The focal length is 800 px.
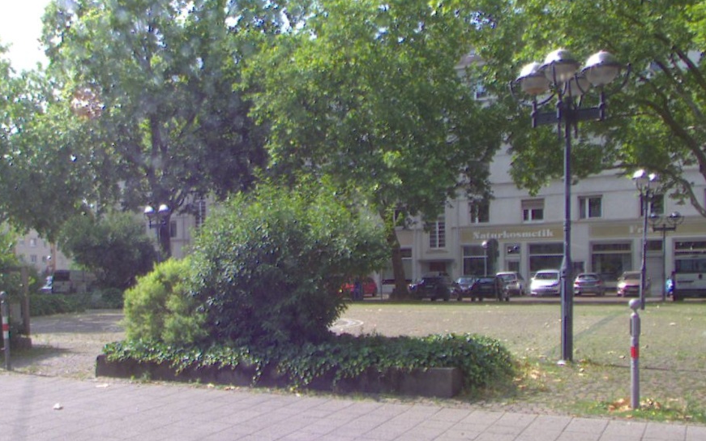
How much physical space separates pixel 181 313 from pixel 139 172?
3882 centimetres

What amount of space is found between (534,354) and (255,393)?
15.5 ft

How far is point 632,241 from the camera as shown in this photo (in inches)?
2295

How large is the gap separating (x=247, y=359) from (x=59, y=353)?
486 centimetres

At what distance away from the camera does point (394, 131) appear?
3767cm

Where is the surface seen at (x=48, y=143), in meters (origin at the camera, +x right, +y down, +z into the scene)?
(-17.63, -4.36, 44.52)

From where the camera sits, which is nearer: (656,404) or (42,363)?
(656,404)

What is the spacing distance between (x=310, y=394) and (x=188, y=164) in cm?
3723

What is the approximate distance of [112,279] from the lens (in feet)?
104

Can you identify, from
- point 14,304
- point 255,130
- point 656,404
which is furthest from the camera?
point 255,130

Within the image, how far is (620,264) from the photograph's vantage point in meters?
64.8

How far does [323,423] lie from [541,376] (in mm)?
3426

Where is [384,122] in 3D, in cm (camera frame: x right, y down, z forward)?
(130, -432, 3795)

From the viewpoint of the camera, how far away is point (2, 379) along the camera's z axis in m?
9.95

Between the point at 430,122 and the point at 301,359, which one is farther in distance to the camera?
the point at 430,122

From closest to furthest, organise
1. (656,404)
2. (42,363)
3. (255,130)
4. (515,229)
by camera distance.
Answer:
(656,404), (42,363), (255,130), (515,229)

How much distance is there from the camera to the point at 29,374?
10.3m

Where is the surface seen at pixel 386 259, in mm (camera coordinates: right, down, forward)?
(357, 443, 9342)

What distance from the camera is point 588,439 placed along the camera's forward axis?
6.75m

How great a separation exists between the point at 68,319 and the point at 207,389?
1409 cm

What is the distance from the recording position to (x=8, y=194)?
53563 millimetres

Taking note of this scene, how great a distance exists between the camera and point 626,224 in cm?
5849

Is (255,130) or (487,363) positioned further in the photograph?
(255,130)
